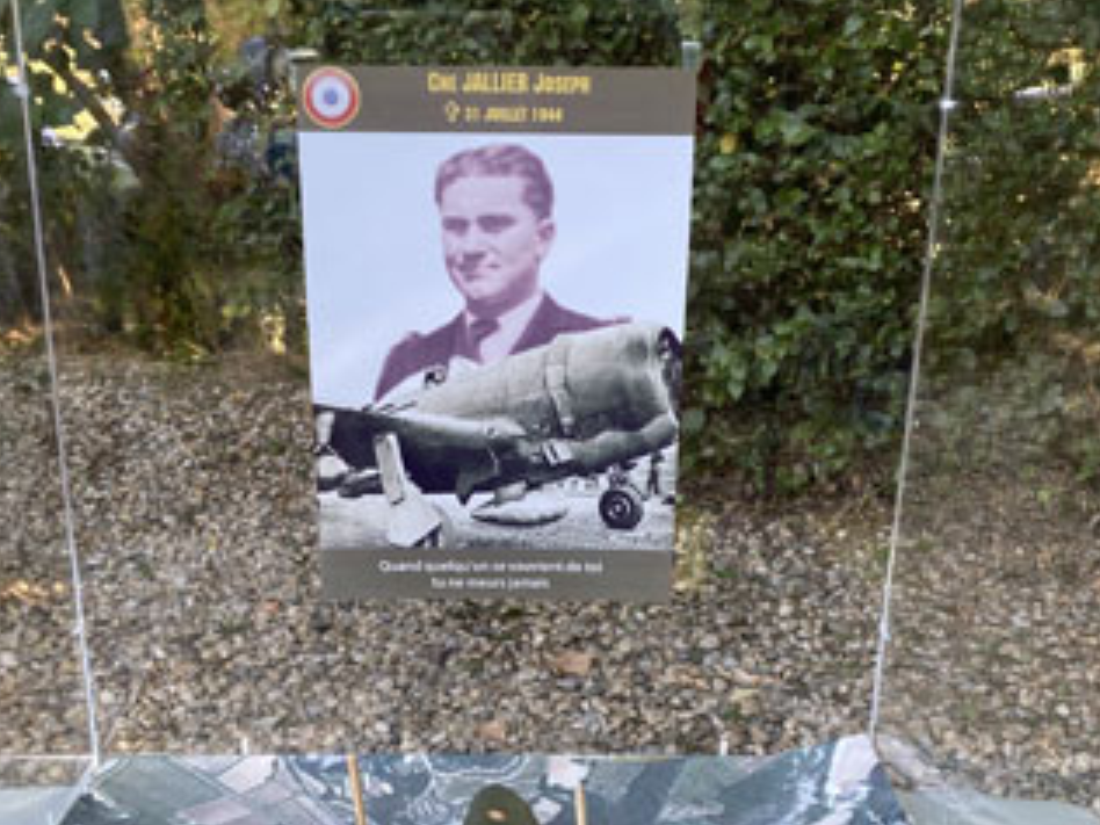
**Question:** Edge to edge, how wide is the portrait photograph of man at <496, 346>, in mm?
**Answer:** About 204 mm.

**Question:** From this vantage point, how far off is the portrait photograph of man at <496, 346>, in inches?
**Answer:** About 33.3 in.

